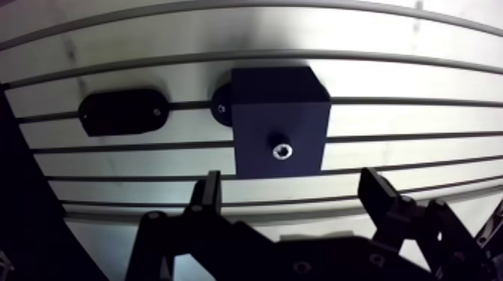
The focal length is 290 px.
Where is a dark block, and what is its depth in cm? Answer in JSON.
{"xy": [278, 119], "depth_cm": 21.4}
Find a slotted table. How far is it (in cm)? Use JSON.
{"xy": [419, 81], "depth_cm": 26.5}
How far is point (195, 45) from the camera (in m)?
0.246
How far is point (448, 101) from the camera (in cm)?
28.3
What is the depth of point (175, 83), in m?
0.271
